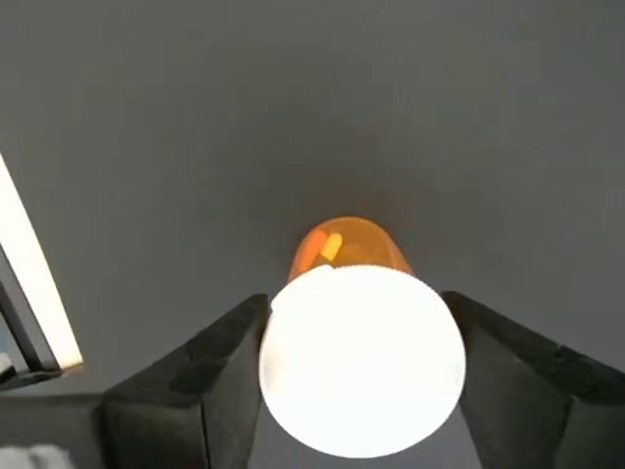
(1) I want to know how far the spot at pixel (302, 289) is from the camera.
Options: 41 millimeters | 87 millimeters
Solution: 87 millimeters
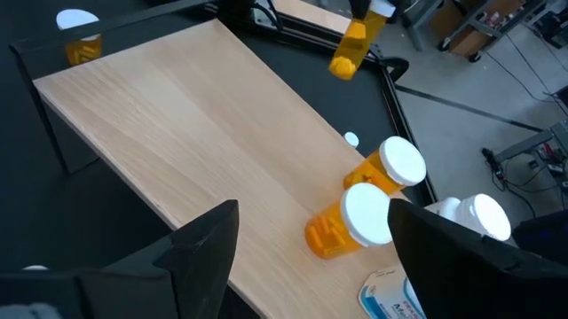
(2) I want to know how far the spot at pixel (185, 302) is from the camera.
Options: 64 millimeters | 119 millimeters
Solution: 64 millimeters
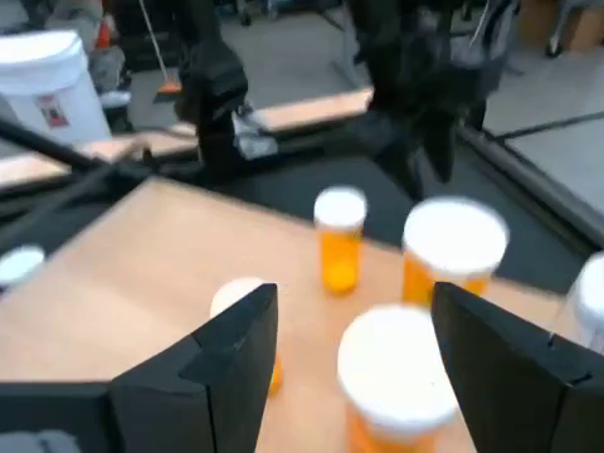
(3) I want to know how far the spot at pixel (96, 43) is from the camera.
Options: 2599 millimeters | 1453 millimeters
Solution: 2599 millimeters
